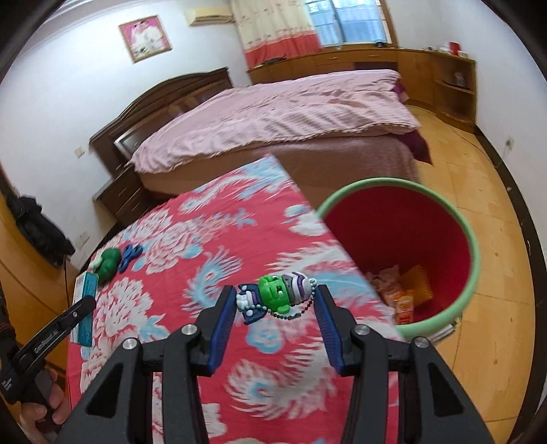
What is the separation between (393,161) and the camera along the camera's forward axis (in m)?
0.56

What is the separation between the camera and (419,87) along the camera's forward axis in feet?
5.06

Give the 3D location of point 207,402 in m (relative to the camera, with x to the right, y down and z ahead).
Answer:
(-0.062, 0.154, 0.144)

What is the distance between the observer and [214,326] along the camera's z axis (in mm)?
76

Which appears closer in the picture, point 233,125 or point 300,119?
point 300,119

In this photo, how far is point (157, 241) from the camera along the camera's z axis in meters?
0.35

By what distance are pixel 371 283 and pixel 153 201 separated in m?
1.86

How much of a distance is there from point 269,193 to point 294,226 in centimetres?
9.7

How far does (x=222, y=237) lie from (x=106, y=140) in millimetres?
2072

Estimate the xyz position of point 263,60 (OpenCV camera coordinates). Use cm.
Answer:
(-16.4, -277.0, 240.8)

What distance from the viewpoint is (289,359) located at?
0.16 metres

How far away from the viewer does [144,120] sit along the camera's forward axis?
160.2cm

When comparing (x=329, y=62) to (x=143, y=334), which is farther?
(x=329, y=62)

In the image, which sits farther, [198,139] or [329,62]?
[329,62]

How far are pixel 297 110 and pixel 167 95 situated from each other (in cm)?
194.7

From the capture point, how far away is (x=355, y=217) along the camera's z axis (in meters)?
0.33

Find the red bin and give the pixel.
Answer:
(475,260)

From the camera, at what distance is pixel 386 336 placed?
141 mm
